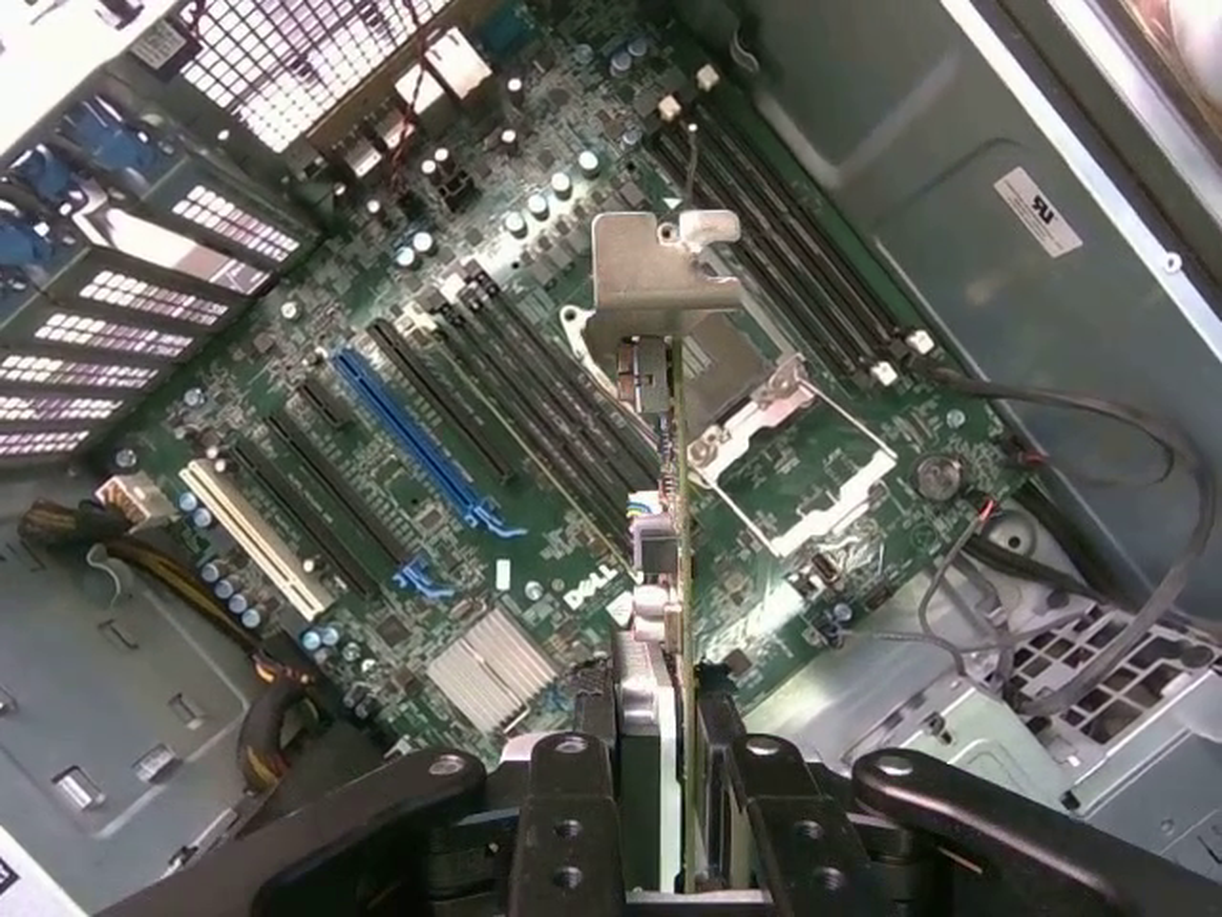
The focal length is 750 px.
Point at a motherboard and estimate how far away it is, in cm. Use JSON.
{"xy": [396, 469], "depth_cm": 33.6}
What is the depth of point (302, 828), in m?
0.088
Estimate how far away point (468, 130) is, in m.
0.325
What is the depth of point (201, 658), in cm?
31.2
